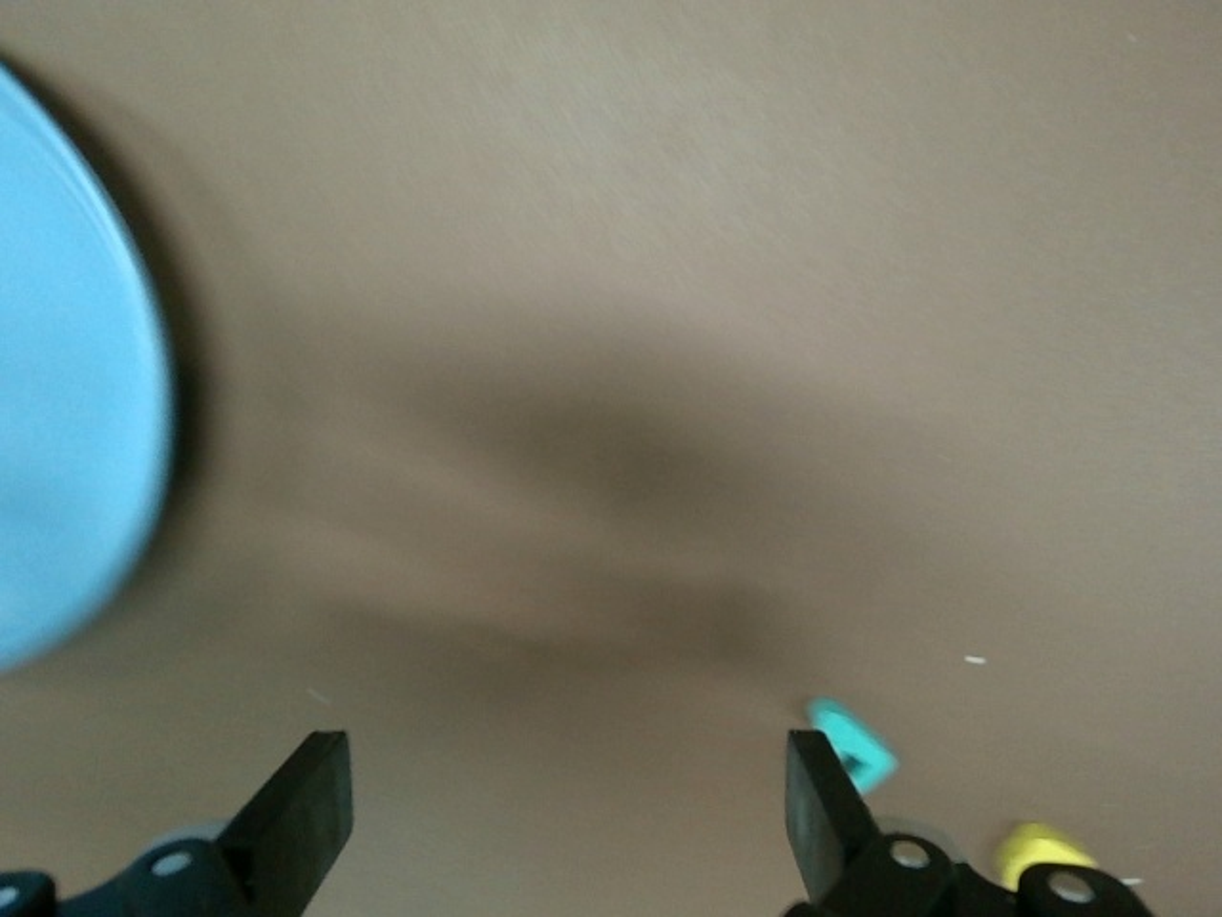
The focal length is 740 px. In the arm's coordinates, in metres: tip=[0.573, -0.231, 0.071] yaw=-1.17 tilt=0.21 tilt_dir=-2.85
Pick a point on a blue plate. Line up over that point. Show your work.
Blue plate: at (86, 419)
Spot straight below the gripper: (590, 585)
Gap right in the picture ~ -0.149 m
Gap up in the picture ~ 0.060 m
Picture right, in the arm's axes = (cos(yaw), sin(yaw)) = (cos(-1.17), sin(-1.17)) = (0.390, -0.921)
Picture up, in the arm's axes = (-sin(yaw), cos(yaw)) = (0.921, 0.390)
Move = gap right * picture right + gap up * picture up = -0.149 * (0.390, -0.921) + 0.060 * (0.921, 0.390) = (-0.003, 0.161) m
New position = tip + move = (0.573, -0.231) + (-0.003, 0.161) = (0.570, -0.070) m
Length of the move = sqrt((-0.003)**2 + 0.161**2) = 0.161 m
Lined up before the move (within 0.02 m)? 0.161 >= 0.02, so no
